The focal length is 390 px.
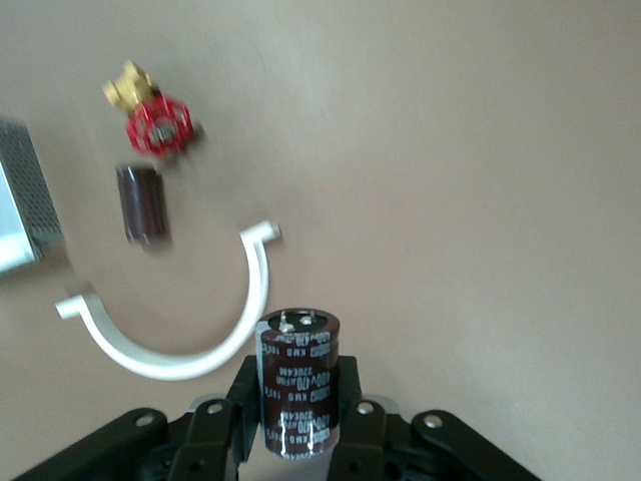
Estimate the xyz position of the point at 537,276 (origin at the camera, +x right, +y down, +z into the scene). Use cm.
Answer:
(16.9, 2.5, 30.6)

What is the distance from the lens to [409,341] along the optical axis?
0.319 meters

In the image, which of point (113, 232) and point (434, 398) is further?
point (113, 232)

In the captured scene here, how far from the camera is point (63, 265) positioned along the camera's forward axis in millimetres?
347

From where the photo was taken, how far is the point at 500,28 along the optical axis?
11.76 inches

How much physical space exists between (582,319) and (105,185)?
0.413 meters

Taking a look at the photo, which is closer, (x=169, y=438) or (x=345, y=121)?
(x=169, y=438)

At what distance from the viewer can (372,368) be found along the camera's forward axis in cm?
32.3

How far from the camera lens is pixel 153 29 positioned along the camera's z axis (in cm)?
32.7

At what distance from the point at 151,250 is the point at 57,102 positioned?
155mm

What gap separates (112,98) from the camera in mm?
310

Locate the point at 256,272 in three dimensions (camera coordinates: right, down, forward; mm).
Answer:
(-53, 22, 307)

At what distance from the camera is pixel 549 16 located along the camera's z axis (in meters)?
0.295

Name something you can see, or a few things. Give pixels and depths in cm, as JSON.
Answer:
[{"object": "red-handled brass valve", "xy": [157, 128], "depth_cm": 29.4}, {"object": "perforated metal box", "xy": [17, 200], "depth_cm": 31.1}, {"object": "dark brown capacitor", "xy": [297, 376], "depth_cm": 13.1}, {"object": "white curved clamp", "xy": [203, 363], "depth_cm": 31.7}]

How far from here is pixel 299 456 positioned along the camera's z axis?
135 millimetres

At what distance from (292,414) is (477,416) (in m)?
0.243

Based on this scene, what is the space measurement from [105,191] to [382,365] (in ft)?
0.926

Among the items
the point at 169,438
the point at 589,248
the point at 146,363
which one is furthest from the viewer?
the point at 146,363
